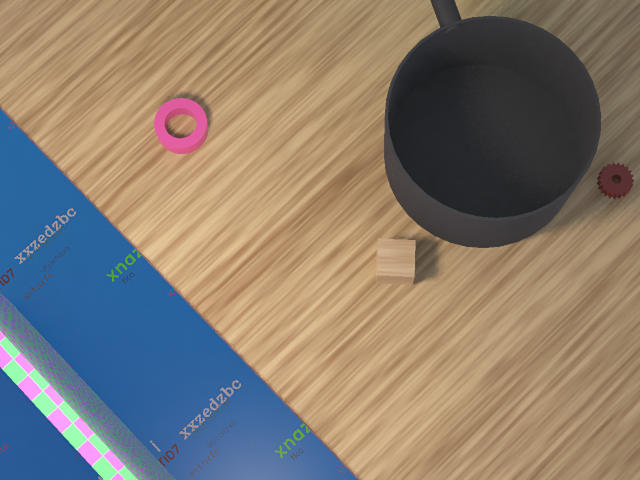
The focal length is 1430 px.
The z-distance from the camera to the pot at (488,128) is 143 cm.
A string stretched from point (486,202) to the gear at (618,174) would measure 13 cm.
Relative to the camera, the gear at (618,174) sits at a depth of 141 cm.
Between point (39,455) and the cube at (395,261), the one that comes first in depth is the cube at (395,261).
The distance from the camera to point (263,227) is 141 cm.
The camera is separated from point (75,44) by 146 cm.
